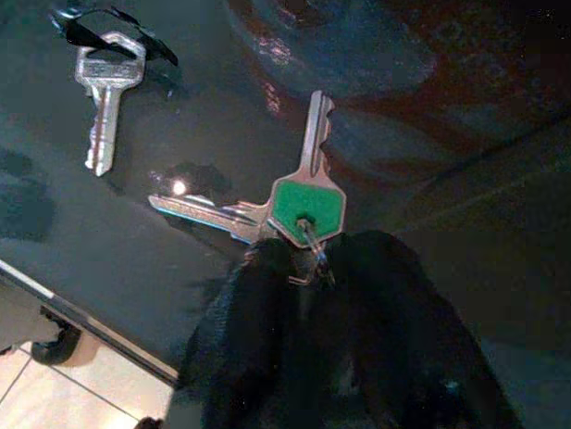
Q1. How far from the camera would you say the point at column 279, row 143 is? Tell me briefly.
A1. 120 millimetres from the camera.

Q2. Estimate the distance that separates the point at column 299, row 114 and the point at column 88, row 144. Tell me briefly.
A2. Approximately 66 millimetres.

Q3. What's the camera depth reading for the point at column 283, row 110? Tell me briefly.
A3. The depth is 123 millimetres.

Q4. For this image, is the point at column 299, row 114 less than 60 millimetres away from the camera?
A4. No

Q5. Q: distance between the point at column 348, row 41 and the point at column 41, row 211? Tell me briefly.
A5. About 112 millimetres, straight-line.

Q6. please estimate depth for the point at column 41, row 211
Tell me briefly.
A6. The camera is 111 millimetres from the point at column 41, row 211.

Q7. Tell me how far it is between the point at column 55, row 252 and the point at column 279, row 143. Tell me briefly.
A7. The distance is about 73 millimetres.

